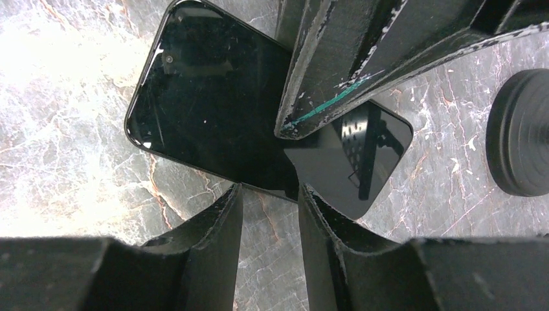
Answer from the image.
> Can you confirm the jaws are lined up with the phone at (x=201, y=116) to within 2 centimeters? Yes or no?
no
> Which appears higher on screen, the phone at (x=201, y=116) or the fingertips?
The phone at (x=201, y=116) is higher in the image.
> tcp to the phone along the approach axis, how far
2 centimeters from the fingertips.
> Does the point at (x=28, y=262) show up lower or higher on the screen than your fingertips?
The point at (x=28, y=262) is lower in the 2D image.
